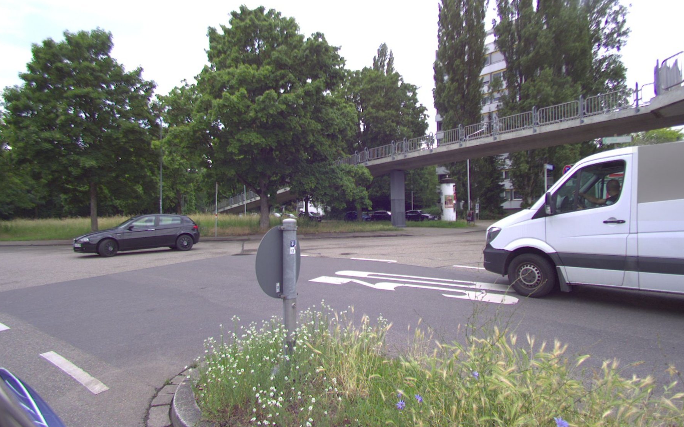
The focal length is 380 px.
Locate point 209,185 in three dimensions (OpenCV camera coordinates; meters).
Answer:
(-8.49, -1.76, 24.25)

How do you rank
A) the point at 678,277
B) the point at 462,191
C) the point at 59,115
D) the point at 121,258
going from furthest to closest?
the point at 462,191 > the point at 59,115 > the point at 121,258 > the point at 678,277

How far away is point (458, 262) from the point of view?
1069cm

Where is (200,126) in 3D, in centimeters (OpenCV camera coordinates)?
(-701, -422, 1880)

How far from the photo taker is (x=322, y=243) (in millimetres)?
18117

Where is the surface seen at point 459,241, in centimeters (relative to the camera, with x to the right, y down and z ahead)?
(540, 125, 1776)

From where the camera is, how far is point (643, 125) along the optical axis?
18.1m

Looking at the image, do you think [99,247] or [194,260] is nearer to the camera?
[194,260]

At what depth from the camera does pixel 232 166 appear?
21.4 m

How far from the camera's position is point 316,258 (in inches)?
461

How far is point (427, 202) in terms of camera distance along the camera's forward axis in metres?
58.5

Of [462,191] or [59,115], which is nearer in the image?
[59,115]

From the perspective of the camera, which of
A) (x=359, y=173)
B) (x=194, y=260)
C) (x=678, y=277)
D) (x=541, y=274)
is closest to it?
(x=678, y=277)

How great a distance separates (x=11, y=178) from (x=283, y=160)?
1908 centimetres

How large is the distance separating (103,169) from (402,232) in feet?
62.5

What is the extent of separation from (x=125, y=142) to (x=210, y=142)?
4.69m

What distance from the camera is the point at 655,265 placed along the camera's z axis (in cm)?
517

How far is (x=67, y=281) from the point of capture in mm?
8180

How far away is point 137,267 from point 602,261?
34.7 ft

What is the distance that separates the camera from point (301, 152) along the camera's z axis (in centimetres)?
2127

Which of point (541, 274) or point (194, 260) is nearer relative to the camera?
point (541, 274)

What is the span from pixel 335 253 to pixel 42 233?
86.8ft

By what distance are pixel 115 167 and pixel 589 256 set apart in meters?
23.8
